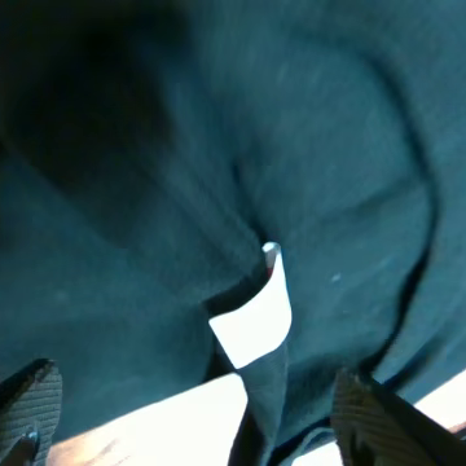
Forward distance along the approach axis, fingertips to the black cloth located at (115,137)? About 77 mm
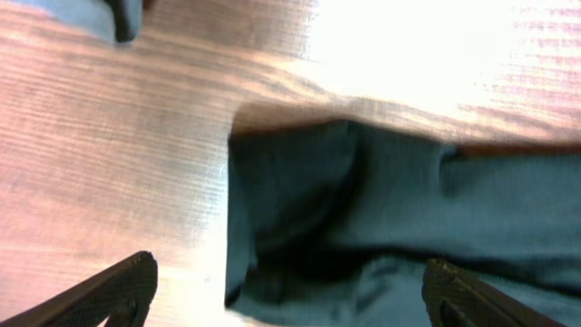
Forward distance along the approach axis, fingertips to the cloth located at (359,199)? About 79 mm
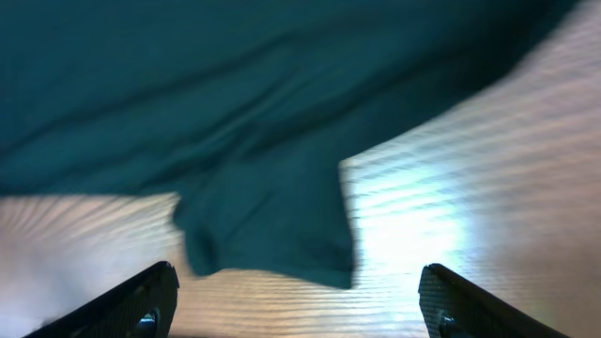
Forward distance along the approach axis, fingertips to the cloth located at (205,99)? About 151 mm
